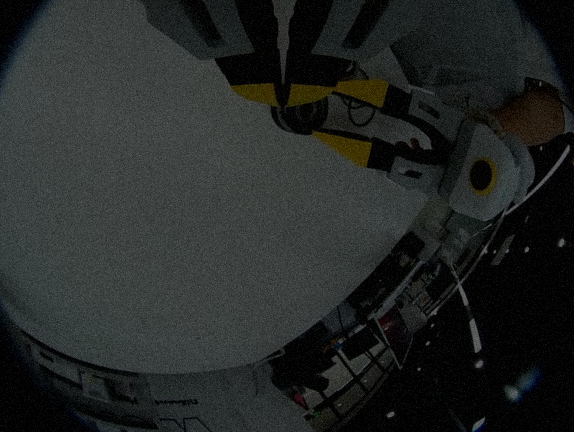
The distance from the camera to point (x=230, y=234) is 0.19 m.
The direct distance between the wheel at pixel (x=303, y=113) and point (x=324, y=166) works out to 0.08 m.
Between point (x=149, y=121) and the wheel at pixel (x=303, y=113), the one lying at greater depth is the wheel at pixel (x=303, y=113).
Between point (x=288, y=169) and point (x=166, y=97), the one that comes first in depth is point (x=166, y=97).
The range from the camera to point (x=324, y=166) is 0.20 m.
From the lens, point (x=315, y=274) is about 0.35 m away.
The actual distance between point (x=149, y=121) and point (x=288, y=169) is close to 0.13 m.
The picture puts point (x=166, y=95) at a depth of 0.09 m.
